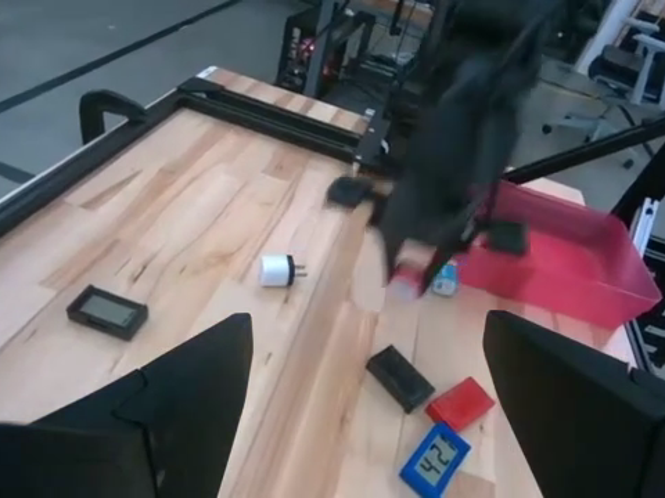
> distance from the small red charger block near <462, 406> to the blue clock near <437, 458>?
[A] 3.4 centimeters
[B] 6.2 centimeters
[B]
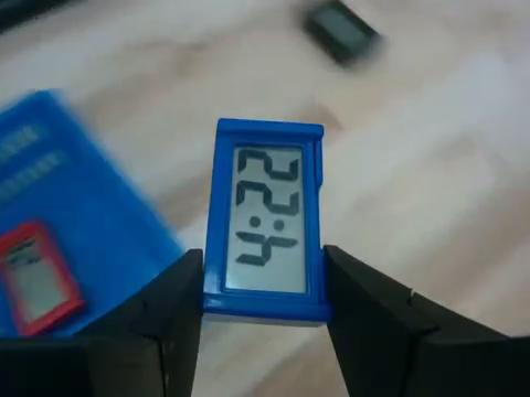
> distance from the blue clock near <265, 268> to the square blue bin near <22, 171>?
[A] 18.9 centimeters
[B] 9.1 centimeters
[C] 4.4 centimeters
[A]
